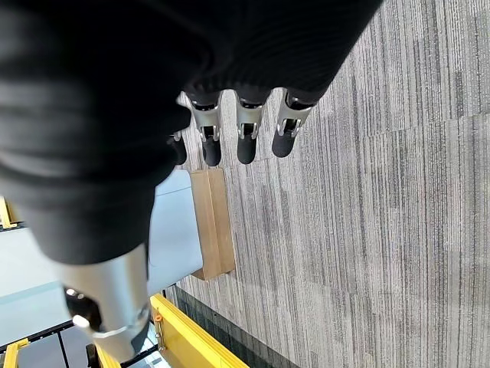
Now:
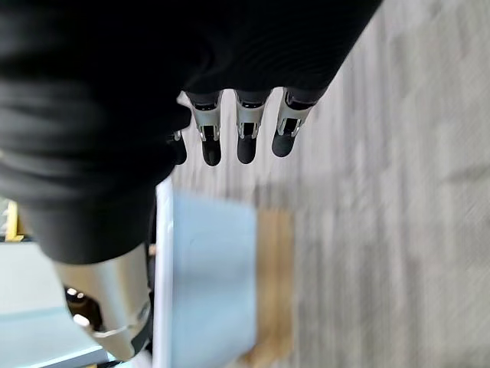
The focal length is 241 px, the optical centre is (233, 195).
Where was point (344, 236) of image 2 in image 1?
[252, 178]
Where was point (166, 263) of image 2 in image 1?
hidden
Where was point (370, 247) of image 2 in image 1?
[266, 183]
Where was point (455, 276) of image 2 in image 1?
[307, 194]
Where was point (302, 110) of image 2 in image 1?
on the gripper
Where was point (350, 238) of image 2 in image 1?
[255, 178]
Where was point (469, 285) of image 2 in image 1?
[314, 198]
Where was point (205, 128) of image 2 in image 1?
on the gripper
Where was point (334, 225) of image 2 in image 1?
[246, 171]
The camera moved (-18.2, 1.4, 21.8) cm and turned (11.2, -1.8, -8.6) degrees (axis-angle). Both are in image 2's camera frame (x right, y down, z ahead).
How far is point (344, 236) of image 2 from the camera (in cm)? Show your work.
Match in image 1: (252, 178)
Lens distortion: small
With the camera's turn undone = (252, 178) rotated by (-11.2, 1.8, 8.6) degrees = (259, 229)
Shift in x = 259 - 344 = -85 px
Pixels from centre = 259 - 233 = 26 px
Depth = (focal length × move right - pixels from centre × move ahead) / shift = (241 × (-18.2) - 26 × 21.8) / (-85) = (-4386.2 - 566.8) / (-85) = -4953 / (-85) = 58.3 cm
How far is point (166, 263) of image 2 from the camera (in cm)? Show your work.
Match in image 1: hidden, so can't triangulate
Depth by eye ≈ 44.5 cm
